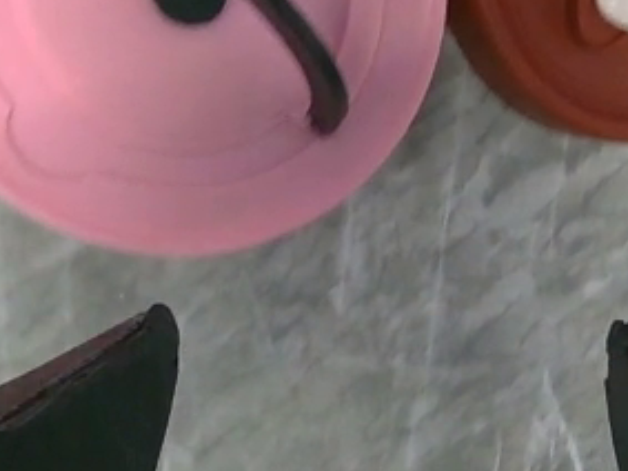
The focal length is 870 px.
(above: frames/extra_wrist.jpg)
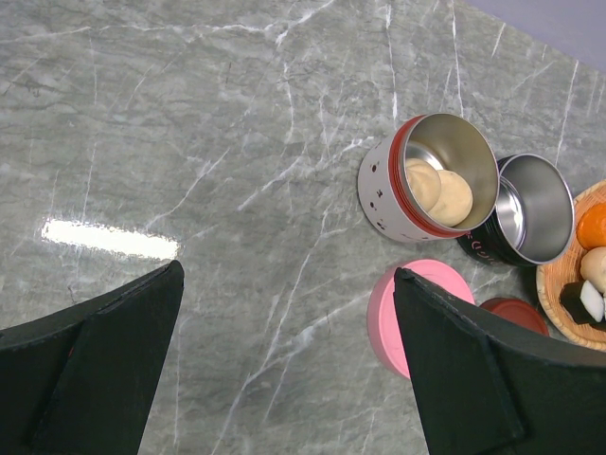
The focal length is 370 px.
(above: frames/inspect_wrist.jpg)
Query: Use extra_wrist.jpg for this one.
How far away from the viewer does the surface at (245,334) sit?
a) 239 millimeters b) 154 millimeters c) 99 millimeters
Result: a
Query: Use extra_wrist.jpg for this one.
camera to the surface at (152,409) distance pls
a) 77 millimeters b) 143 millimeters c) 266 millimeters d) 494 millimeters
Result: b
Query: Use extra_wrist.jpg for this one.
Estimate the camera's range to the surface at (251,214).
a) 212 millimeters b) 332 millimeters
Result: a
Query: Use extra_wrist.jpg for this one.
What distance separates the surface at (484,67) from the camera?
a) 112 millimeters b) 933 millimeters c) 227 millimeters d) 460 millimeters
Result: c
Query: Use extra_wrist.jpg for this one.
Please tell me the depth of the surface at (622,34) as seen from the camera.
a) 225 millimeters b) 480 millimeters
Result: a
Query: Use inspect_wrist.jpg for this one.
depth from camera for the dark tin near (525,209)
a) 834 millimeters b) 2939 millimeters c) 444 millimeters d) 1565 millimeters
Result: c
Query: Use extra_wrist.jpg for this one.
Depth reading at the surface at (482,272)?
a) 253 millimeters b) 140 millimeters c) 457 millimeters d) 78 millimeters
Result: a
